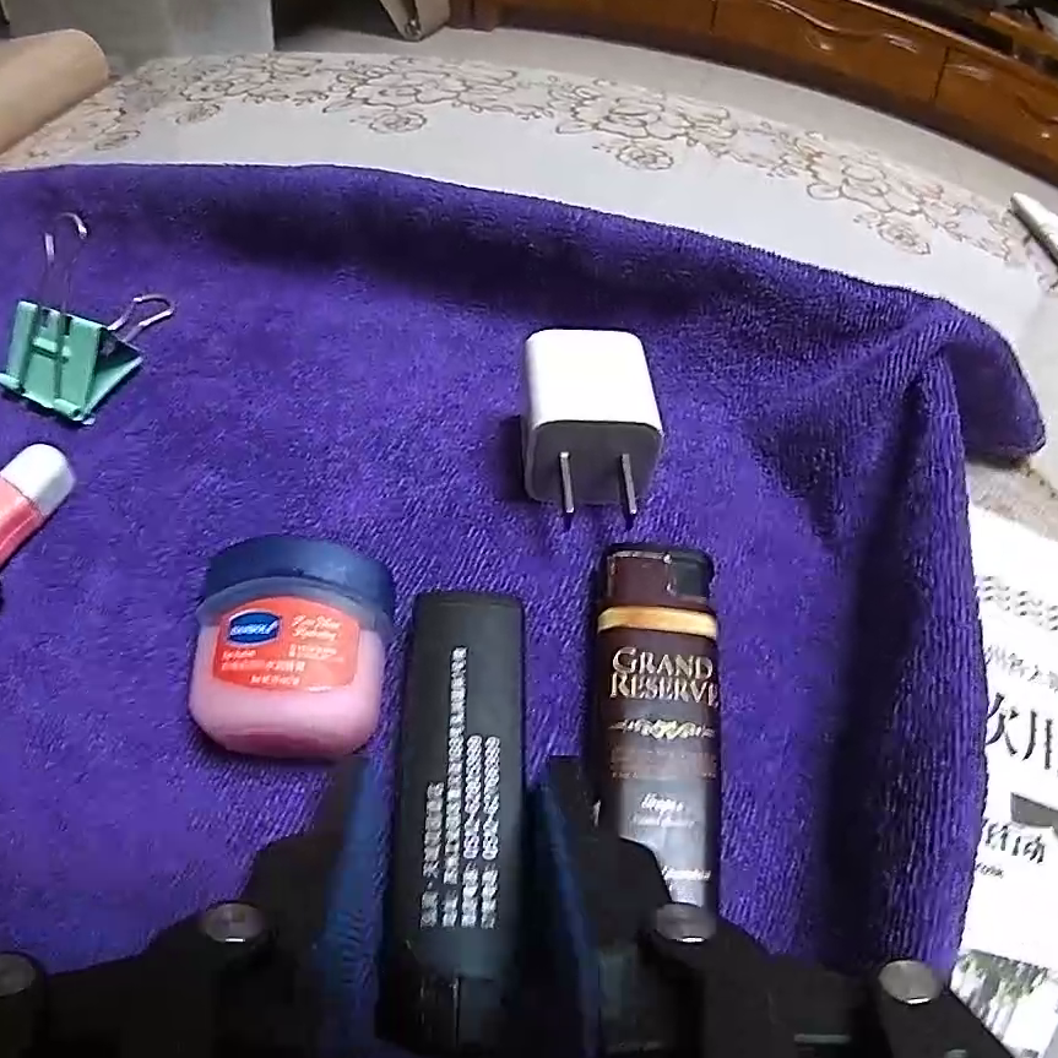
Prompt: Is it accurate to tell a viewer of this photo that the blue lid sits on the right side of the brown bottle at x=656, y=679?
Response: no

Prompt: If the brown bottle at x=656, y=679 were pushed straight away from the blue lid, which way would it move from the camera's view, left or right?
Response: right

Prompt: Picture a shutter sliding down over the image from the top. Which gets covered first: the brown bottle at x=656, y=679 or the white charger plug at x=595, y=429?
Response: the white charger plug

